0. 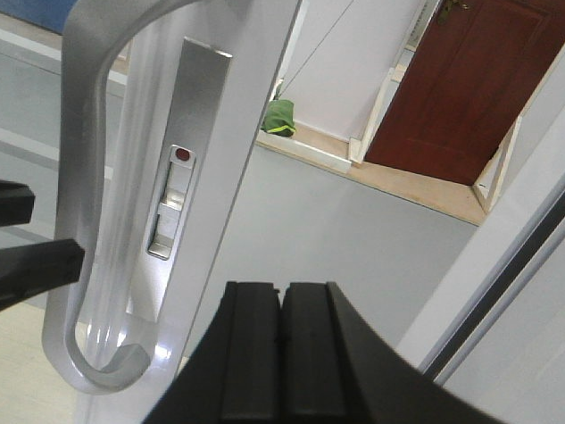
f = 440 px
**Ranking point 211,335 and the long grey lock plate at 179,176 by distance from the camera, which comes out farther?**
The long grey lock plate at 179,176.

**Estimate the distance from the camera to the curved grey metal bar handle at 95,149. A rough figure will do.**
9in.

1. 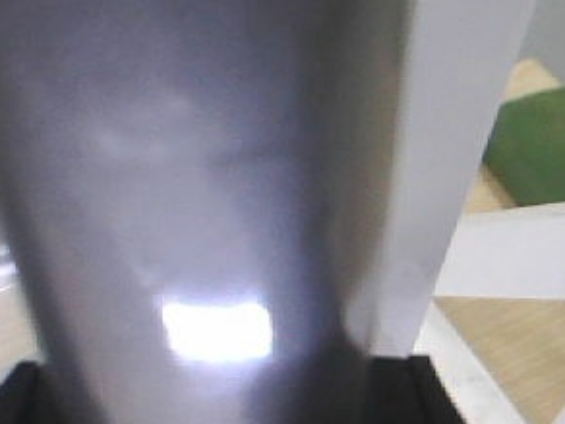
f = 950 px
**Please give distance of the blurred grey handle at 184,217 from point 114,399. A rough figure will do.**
1in.

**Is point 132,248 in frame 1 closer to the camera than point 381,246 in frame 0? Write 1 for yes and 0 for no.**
1

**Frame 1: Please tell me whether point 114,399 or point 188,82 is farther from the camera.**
Point 114,399.

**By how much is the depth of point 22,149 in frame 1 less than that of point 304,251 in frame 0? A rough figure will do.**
71in.

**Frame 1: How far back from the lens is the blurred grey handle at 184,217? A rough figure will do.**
3in.

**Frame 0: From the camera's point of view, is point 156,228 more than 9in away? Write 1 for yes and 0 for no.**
1

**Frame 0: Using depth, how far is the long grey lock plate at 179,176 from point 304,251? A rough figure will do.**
63in.

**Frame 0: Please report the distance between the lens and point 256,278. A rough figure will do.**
66in.

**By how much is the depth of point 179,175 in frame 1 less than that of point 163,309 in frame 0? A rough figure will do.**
11in.

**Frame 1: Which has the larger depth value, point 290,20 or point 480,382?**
Point 480,382.

